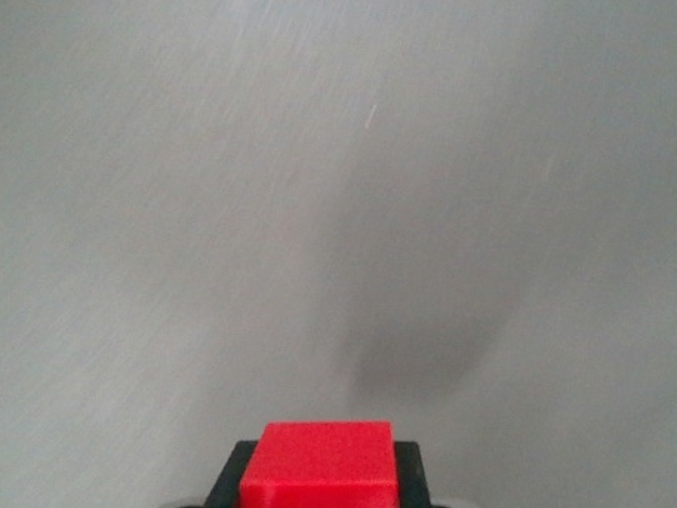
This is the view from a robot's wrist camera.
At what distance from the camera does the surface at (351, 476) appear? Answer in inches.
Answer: ~5 inches
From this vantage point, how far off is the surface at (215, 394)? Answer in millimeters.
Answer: ~205 millimeters
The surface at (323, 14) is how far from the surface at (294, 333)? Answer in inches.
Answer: ~4 inches
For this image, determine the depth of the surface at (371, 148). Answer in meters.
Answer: ~0.20 meters
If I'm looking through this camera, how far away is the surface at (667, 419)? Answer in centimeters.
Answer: ~21 centimeters
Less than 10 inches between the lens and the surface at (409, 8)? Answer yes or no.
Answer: yes
